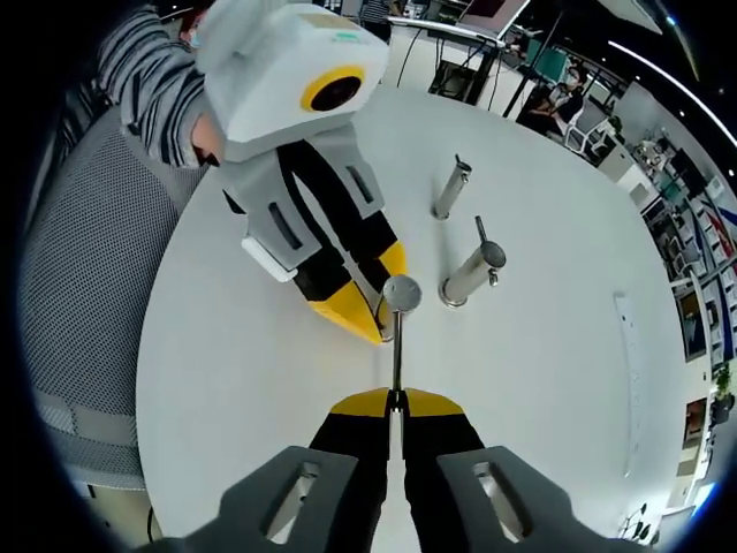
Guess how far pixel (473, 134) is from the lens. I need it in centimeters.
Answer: 33.4cm from the camera.
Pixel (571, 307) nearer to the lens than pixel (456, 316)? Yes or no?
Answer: No
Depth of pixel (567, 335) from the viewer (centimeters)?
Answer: I'd say 19.9cm.
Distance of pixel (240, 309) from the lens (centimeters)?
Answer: 15.9cm from the camera.
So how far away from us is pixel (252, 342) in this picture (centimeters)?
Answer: Pixel (252, 342) sits about 15.1cm away.
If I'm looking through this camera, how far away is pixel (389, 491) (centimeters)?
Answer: 12.2cm.
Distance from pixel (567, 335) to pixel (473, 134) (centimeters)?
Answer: approx 33.5cm
